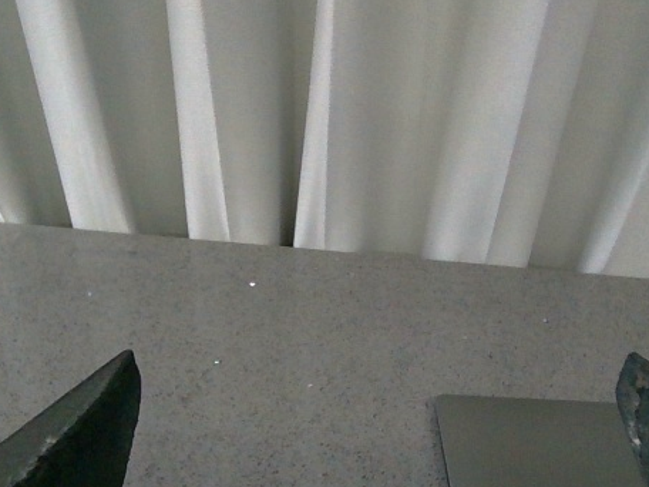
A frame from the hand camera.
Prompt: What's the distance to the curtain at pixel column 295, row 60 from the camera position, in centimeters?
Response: It's roughly 58.7 centimeters from the lens.

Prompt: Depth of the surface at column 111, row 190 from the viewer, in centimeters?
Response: 65.9 centimeters or so.

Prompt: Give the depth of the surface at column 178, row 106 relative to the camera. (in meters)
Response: Around 0.585 meters.

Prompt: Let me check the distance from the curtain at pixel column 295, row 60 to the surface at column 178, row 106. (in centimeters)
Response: roughly 12.9 centimeters

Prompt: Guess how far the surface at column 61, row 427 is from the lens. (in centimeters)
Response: The depth is 7.6 centimeters.

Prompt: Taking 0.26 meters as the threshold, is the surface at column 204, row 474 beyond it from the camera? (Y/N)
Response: Y

